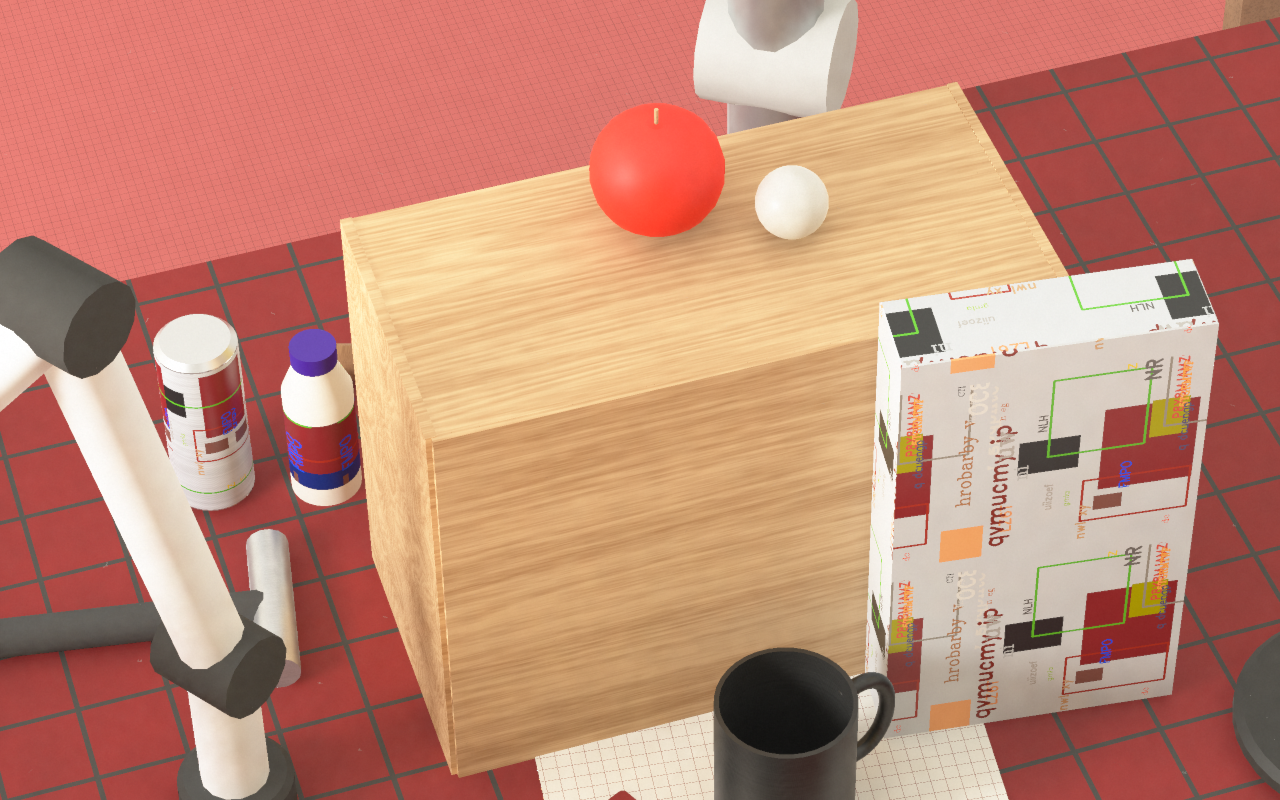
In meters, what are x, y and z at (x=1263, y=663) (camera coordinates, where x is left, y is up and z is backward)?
(-0.384, -0.162, -2.373)

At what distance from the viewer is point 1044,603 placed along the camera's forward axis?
7.526 feet

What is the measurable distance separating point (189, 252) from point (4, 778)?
168.7 centimetres

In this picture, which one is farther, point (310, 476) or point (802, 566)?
point (310, 476)

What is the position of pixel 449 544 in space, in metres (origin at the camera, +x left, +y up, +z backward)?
(0.108, -0.082, -2.196)

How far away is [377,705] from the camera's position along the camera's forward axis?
2.384 meters

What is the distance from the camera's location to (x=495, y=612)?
2248 millimetres

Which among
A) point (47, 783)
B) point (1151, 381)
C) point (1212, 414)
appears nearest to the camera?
point (1151, 381)

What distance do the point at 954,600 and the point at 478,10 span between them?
82.11 inches

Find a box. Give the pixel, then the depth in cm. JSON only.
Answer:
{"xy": [1035, 493], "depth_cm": 222.3}

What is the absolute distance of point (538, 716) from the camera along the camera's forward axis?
232.6 cm

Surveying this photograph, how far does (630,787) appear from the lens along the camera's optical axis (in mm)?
2334

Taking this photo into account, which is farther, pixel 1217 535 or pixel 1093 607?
pixel 1217 535

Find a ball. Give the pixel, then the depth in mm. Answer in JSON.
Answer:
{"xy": [791, 202], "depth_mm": 2214}

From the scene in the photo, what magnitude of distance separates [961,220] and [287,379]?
464 millimetres

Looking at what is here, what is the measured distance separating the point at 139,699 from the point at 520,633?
274 mm

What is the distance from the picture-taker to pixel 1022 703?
92.80 inches

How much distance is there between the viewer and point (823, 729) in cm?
230.6

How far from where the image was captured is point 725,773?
7.386ft
